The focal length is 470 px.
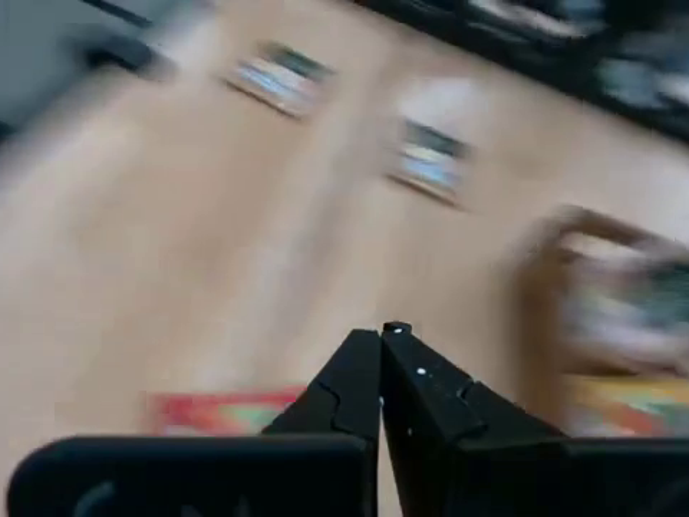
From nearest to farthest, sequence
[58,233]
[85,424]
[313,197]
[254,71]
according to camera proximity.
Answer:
1. [85,424]
2. [58,233]
3. [313,197]
4. [254,71]

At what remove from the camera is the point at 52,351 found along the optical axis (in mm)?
197

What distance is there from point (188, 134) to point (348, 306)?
15.1 cm

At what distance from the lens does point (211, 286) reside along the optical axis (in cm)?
23.9

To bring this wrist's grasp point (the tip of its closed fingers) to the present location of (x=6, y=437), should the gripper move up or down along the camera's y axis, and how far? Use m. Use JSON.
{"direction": "down", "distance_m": 0.050}

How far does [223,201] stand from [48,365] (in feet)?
0.408

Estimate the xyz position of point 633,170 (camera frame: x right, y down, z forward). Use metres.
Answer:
(0.273, -0.083, 0.447)

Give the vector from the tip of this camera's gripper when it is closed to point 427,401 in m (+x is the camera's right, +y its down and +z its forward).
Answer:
(0.005, 0.002, -0.040)

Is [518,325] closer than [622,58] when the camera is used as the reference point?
Yes

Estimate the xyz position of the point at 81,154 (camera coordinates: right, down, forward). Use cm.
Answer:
(-15.0, -5.9, 26.1)

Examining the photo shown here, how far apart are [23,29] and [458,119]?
0.330 m

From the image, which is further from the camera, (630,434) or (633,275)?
(633,275)

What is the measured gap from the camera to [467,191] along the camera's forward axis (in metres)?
0.349

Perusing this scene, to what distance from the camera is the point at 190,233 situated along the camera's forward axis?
25.3 centimetres

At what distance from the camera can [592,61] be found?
1.588 feet

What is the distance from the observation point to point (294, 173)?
30.5cm

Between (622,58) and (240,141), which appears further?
(622,58)

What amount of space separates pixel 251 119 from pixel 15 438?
0.230 m

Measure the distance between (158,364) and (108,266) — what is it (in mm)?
58

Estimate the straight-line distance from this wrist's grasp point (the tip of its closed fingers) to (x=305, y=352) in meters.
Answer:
0.131

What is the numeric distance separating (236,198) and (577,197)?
281 millimetres

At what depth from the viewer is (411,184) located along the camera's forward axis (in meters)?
0.335

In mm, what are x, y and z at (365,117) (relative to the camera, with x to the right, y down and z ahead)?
(16, -110, 364)

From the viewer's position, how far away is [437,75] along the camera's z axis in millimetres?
438

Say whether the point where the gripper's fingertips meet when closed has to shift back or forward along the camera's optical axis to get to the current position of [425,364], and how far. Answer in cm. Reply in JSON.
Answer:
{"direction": "back", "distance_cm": 2.6}

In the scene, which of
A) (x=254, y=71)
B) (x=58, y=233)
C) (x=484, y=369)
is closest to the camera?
(x=58, y=233)

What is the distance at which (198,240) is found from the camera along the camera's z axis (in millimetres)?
252
